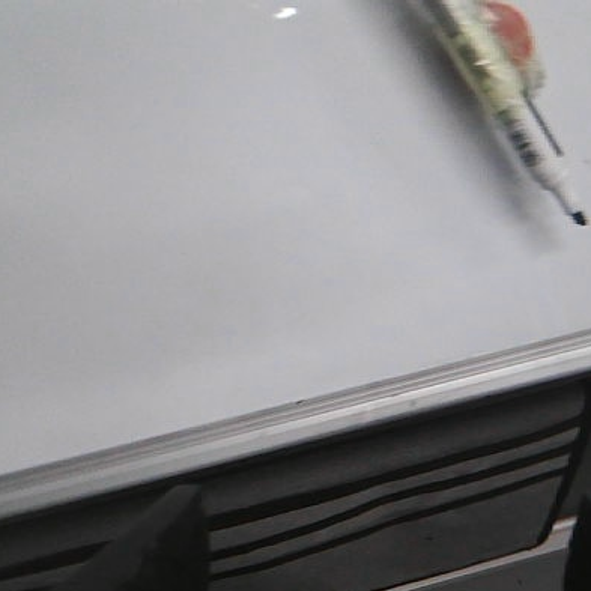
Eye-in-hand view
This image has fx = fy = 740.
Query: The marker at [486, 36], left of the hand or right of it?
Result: I'd say right.
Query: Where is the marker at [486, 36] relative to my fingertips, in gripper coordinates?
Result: Move 3.4 centimetres right, 7.7 centimetres up and 17.3 centimetres forward.
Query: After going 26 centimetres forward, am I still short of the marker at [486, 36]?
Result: No.
